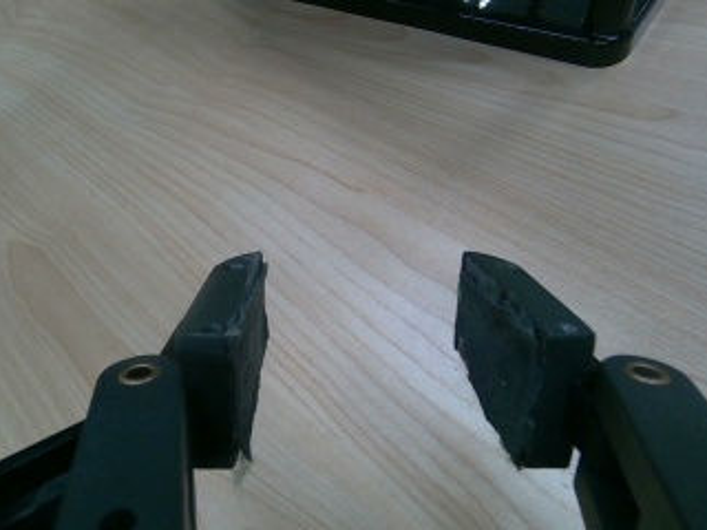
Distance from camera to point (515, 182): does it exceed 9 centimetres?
yes
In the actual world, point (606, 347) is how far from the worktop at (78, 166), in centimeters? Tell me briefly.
27.8 centimetres
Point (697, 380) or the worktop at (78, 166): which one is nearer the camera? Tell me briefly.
point (697, 380)
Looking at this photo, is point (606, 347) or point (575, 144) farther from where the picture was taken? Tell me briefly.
The farther one is point (575, 144).
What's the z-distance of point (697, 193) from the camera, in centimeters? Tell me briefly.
Its depth is about 18.0 centimetres.
